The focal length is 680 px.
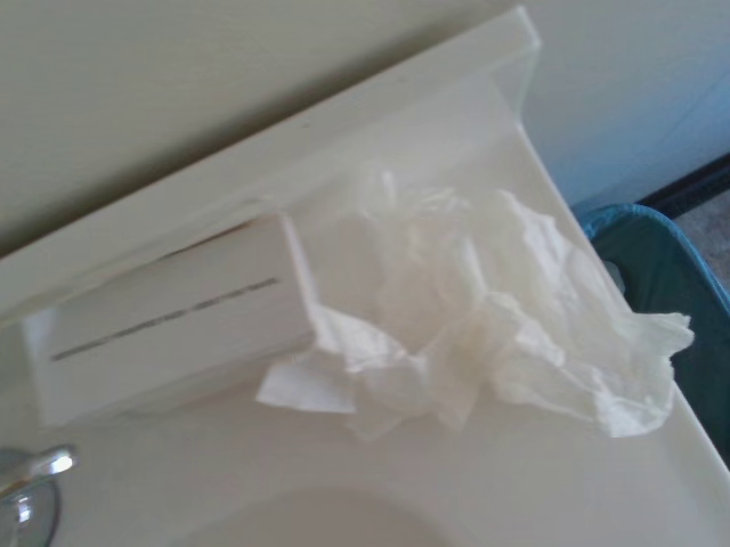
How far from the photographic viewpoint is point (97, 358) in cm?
25.0

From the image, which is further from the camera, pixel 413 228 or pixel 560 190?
pixel 560 190

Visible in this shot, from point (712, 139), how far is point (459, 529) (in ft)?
2.519

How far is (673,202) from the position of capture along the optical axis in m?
1.164

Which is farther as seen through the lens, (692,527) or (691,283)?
(691,283)

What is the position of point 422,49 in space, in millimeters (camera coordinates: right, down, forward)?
(19, -91, 273)

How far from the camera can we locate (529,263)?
0.271 m

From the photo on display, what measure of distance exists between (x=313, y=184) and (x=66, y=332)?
0.350ft

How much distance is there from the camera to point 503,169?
304 millimetres

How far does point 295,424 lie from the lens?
27.1cm

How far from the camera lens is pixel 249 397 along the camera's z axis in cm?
27.6

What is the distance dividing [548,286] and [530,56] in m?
0.088

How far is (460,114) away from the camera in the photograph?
0.276 m

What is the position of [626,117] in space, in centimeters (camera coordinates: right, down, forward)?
(19.7, -12.5, 53.9)

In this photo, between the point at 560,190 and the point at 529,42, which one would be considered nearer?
the point at 529,42

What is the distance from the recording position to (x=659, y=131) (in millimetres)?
649

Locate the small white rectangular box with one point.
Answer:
(170,319)

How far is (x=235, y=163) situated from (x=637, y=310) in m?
0.770
